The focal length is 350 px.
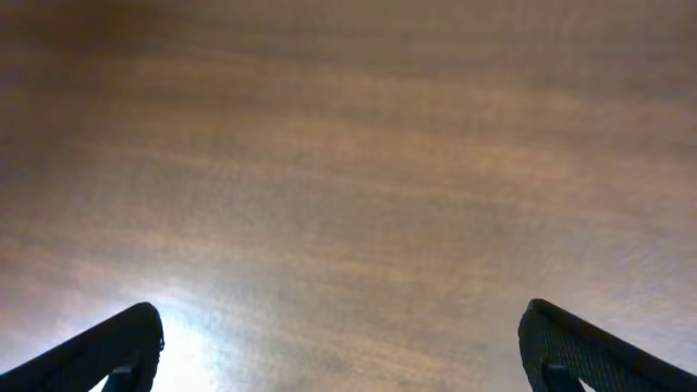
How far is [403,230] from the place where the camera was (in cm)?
28.5

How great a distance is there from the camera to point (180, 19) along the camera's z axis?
349 mm

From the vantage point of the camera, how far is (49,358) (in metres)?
0.06

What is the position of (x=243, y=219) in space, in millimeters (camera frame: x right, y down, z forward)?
(-92, 20, 307)

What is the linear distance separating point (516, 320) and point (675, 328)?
105mm

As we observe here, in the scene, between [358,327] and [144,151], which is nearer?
[358,327]

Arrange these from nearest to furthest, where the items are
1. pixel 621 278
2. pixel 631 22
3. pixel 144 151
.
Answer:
pixel 621 278
pixel 631 22
pixel 144 151

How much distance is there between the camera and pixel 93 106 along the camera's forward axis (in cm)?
35.0

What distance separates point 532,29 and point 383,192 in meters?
0.18

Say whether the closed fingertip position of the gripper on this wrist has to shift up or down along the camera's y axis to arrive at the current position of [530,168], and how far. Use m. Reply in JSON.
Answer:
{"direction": "up", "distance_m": 0.056}

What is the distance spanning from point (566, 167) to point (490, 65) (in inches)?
4.02

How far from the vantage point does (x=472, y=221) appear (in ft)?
0.91

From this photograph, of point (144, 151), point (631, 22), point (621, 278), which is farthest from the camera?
point (144, 151)

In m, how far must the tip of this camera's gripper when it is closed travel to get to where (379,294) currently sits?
0.19

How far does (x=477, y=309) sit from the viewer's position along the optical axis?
0.27 m

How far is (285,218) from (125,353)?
228 mm

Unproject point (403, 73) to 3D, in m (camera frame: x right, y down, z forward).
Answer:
(0.046, -0.106, 0.304)

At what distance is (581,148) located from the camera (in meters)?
0.27

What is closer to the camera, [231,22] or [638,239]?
[638,239]

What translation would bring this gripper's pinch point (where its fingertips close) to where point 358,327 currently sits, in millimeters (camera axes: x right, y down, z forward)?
(8, 69, 184)

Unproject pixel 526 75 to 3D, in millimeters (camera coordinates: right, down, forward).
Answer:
(145, -99, 287)

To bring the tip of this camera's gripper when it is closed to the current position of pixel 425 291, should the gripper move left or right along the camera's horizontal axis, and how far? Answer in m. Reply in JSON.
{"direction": "right", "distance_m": 0.060}

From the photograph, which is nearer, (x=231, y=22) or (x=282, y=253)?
(x=282, y=253)

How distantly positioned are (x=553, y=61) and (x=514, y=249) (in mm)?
157

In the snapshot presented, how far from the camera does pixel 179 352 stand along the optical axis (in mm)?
299

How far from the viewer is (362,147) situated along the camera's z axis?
0.985 feet

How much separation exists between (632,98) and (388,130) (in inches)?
7.47
